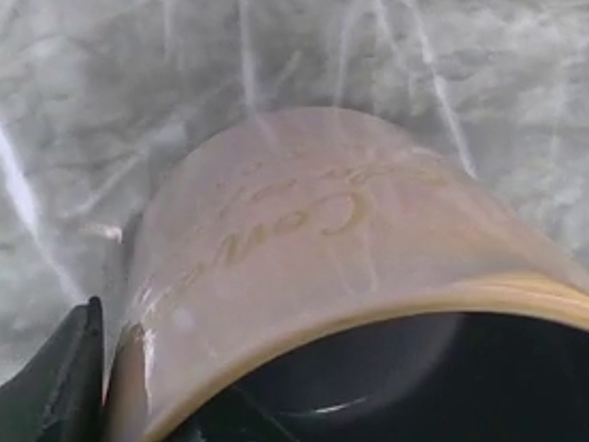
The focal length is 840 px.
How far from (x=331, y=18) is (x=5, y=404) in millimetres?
140

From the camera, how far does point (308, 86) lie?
0.690ft

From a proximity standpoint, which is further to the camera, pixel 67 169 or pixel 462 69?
pixel 462 69

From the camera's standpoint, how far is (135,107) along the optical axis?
0.198 meters

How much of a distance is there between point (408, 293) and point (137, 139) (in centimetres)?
12.2

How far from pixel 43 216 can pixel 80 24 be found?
46 millimetres

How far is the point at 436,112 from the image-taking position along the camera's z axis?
223 mm

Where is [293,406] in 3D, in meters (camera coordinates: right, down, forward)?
(-0.001, 0.040, 0.179)

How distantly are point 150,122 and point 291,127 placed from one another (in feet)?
0.122

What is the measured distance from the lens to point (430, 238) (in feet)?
0.355

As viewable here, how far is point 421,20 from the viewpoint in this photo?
0.216m

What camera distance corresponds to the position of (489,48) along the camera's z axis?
0.223 meters

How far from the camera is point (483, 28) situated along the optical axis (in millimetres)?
222

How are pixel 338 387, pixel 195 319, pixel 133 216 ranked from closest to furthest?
1. pixel 195 319
2. pixel 338 387
3. pixel 133 216

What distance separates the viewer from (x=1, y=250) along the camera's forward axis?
0.639 feet

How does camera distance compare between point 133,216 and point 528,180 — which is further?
point 528,180

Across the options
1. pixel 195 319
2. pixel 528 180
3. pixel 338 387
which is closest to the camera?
pixel 195 319

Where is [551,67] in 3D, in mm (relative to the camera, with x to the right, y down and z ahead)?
(66, -40, 230)

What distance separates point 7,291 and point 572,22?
161 mm

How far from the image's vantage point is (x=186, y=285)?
116 mm

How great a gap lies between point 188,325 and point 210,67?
0.109 metres

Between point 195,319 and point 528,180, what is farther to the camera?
point 528,180

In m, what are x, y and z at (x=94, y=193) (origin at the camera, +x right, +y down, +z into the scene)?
(-0.049, -0.007, 0.199)
